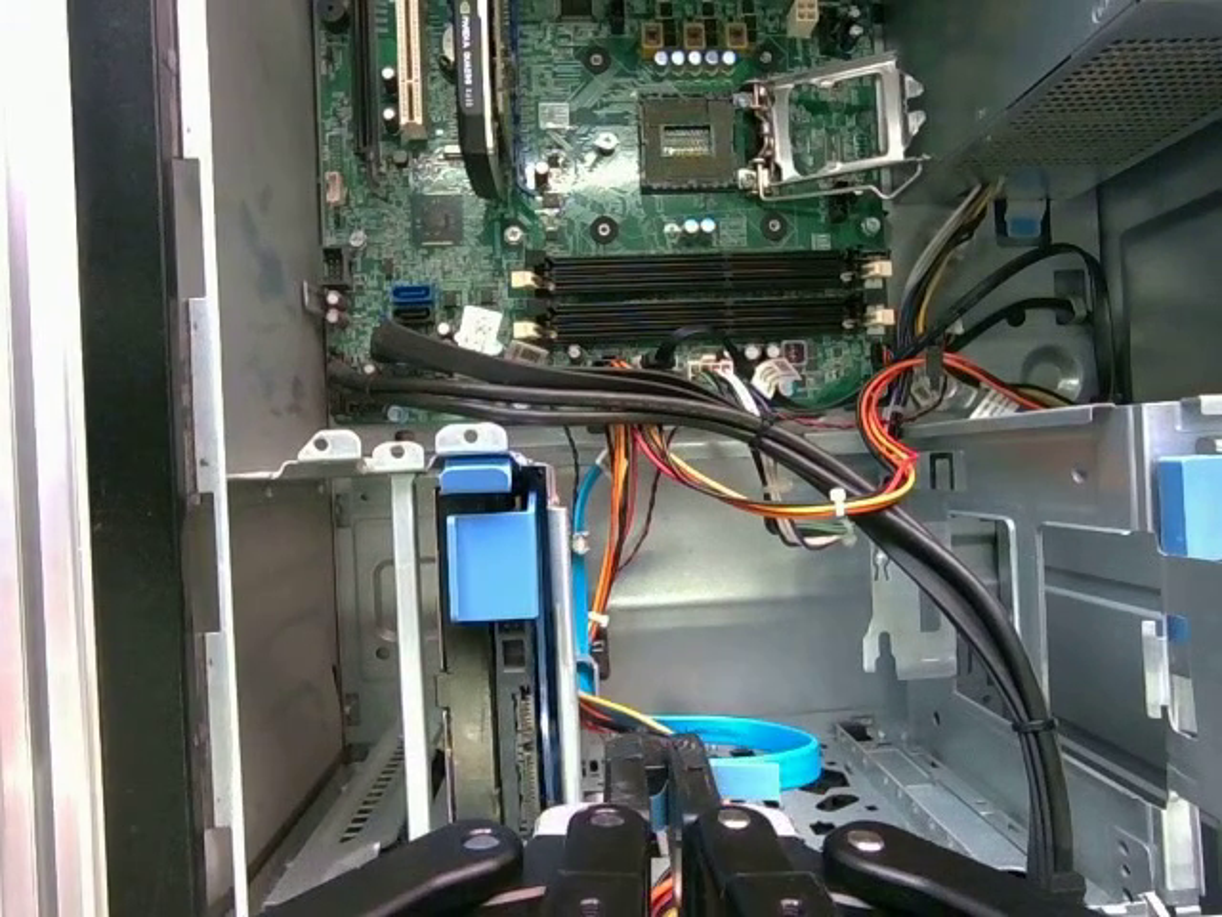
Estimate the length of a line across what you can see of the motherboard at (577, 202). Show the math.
Actual size: about 24.4 cm
Opposite edges: (322, 201), (883, 204)
Apparent size = sqrt((883 - 322)^2 + (204 - 201)^2) = 561 px
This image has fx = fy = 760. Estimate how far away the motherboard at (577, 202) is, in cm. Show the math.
Depth = focal length * actual size / apparent size = 760 * 24.4 / 561 = 33.1 cm
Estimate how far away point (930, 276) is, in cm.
32.4
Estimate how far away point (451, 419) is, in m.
0.326
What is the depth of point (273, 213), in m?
0.273
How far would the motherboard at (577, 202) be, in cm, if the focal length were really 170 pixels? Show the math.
Depth = focal length * actual size / apparent size = 170 * 24.4 / 561 = 7.4 cm
